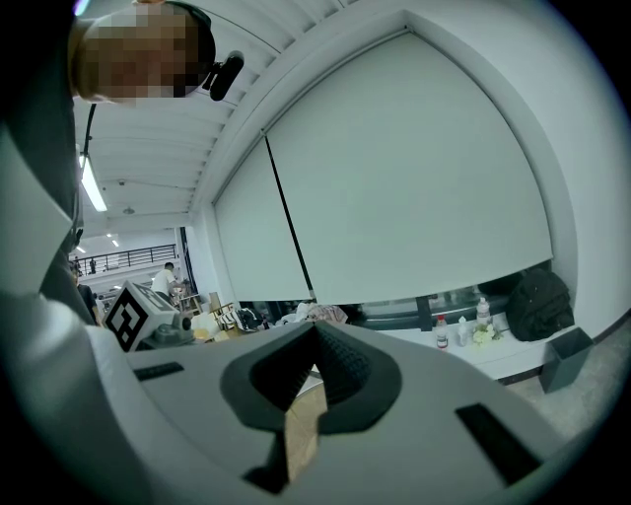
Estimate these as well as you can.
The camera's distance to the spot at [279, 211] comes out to 137 centimeters.
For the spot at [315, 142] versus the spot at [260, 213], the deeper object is the spot at [260, 213].
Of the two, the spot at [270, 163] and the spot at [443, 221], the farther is the spot at [270, 163].
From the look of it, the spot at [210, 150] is 164 centimeters from the camera.
